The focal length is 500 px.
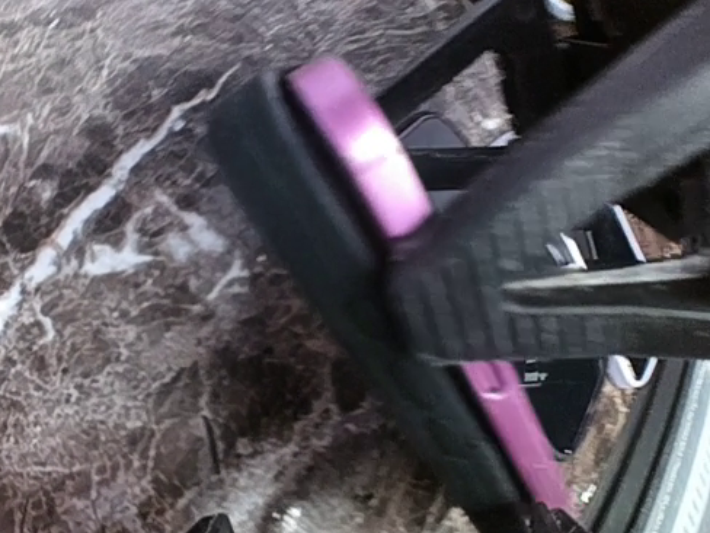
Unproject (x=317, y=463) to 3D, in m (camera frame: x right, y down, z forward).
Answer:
(-0.012, 0.060, 0.143)

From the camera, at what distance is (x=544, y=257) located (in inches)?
2.53

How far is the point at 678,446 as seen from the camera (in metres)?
0.255

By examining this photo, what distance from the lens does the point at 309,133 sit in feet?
0.212

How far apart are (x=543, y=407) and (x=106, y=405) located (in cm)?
15.9

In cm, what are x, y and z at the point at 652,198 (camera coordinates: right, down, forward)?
(7.5, -1.7, 11.0)

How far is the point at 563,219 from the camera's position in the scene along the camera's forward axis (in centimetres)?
6.1

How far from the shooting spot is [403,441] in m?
0.160

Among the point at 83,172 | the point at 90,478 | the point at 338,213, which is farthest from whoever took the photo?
the point at 83,172

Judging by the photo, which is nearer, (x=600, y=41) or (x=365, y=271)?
(x=365, y=271)

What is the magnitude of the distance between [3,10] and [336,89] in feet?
0.495

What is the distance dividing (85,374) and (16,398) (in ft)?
0.066

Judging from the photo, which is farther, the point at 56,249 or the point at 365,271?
the point at 56,249

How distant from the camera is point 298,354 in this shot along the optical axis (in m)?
0.152

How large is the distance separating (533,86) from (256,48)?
0.106 m

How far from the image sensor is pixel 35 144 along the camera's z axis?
0.126m

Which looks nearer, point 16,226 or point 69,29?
point 16,226

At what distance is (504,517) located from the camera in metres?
0.090

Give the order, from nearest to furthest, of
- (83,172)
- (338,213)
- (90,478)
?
(338,213) → (90,478) → (83,172)

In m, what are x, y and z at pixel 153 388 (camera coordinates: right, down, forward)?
(-0.055, 0.033, 0.126)

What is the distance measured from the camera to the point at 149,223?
0.139 m

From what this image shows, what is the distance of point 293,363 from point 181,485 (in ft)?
0.164

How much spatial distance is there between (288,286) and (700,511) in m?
0.316
